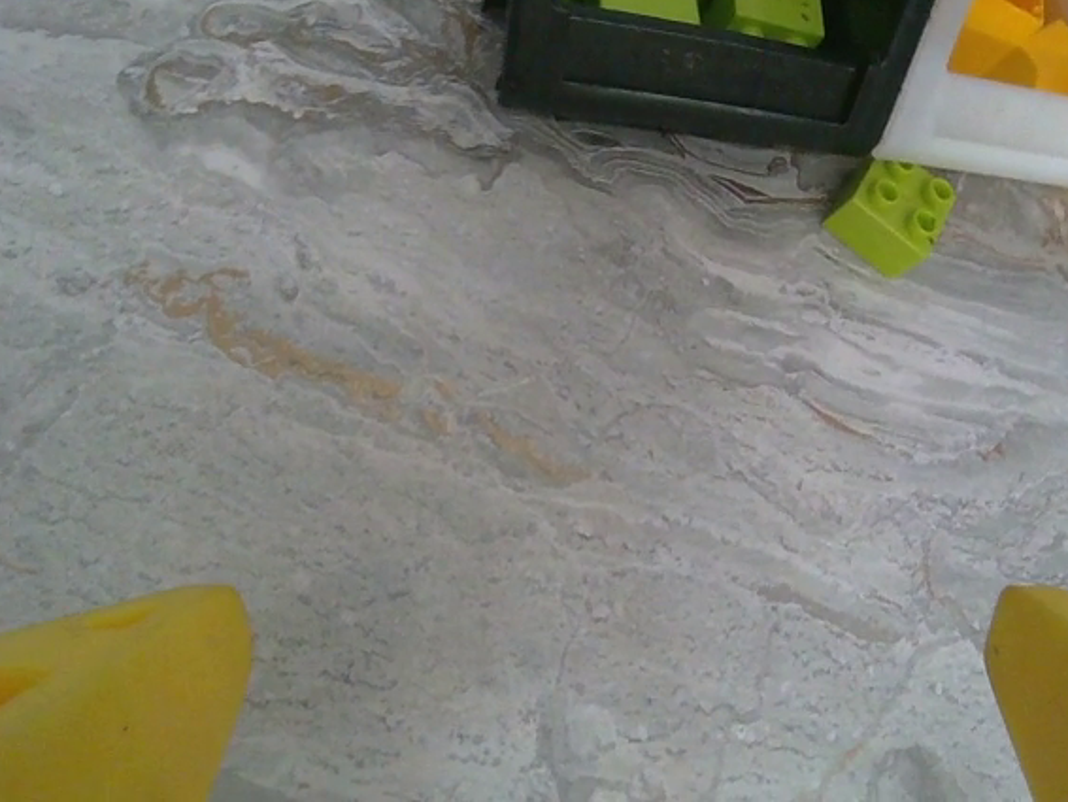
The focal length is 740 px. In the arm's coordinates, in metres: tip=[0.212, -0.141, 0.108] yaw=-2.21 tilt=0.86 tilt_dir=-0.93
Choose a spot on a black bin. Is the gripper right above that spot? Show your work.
Black bin: pixel (693, 76)
Going straight down, the gripper lands at: (488, 632)
Offset right in the picture ≈ 0.043 m
Offset up in the picture ≈ 0.147 m
Picture right, in the arm's axes = (cos(yaw), sin(yaw)) = (cos(-2.21), sin(-2.21)) = (-0.597, -0.803)
Picture up, in the arm's axes = (-sin(yaw), cos(yaw)) = (0.803, -0.597)
Move = offset right × picture right + offset up × picture up = 0.043 × (-0.597, -0.803) + 0.147 × (0.803, -0.597) = (0.092, -0.122) m
Target = tip + move = (0.212, -0.141) + (0.092, -0.122) = (0.304, -0.263) m
Length of the move = √(0.092² + (-0.122)²) = 0.153 m
Lined up (within 0.02 m)? 0.153 ≥ 0.02, so no
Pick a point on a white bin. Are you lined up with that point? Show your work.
White bin: pixel (1014, 131)
Going straight down, the gripper lands at: (488, 632)
Offset right in the picture ≈ 0.157 m
Offset up in the picture ≈ 0.154 m
Picture right, in the arm's axes = (cos(yaw), sin(yaw)) = (cos(-2.21), sin(-2.21)) = (-0.597, -0.803)
Picture up, in the arm's axes = (-sin(yaw), cos(yaw)) = (0.803, -0.597)
Move = offset right × picture right + offset up × picture up = 0.157 × (-0.597, -0.803) + 0.154 × (0.803, -0.597) = (0.030, -0.218) m
Target = tip + move = (0.212, -0.141) + (0.030, -0.218) = (0.242, -0.359) m
Length of the move = √(0.030² + (-0.218)²) = 0.220 m
Lined up (within 0.02 m)? 0.220 ≥ 0.02, so no
